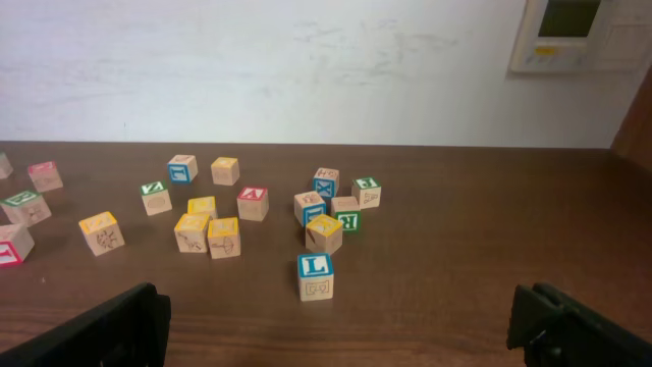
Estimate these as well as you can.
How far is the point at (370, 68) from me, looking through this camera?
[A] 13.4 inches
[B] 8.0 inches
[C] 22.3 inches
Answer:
[C] 22.3 inches
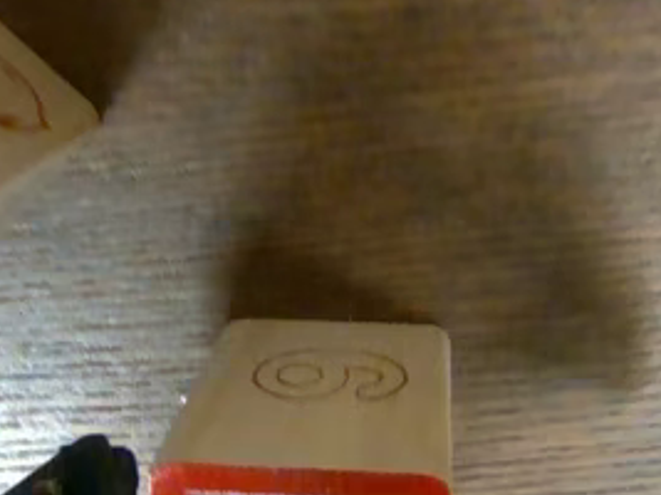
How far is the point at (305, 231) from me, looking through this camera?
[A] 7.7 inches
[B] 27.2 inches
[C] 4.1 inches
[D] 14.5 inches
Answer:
[C] 4.1 inches
